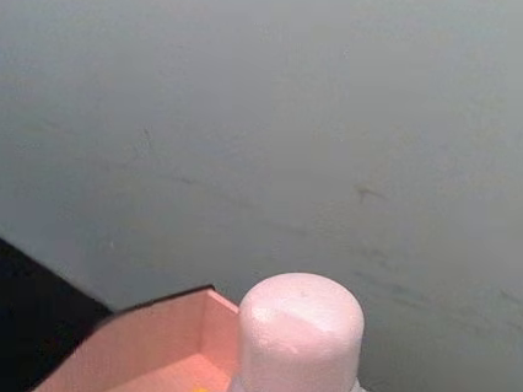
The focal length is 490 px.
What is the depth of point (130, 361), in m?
0.32
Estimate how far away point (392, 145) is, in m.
0.31
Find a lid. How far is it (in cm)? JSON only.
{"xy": [300, 320], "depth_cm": 12.1}
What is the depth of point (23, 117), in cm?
57.0
